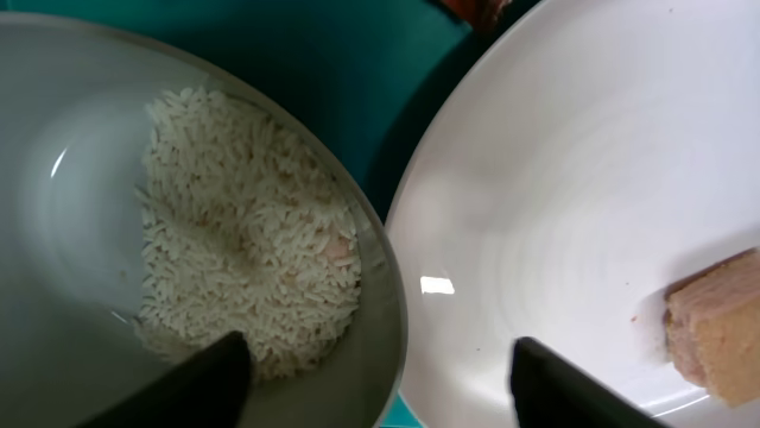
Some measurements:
[INFO] the small white bowl at (71, 238) L/R of the jaws: left
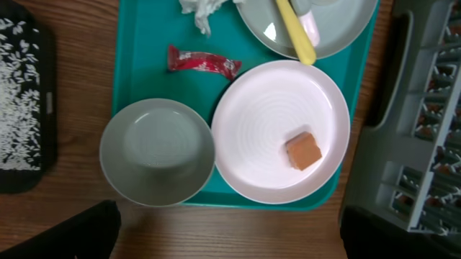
[INFO] the small bowl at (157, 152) L/R of the jaws: left
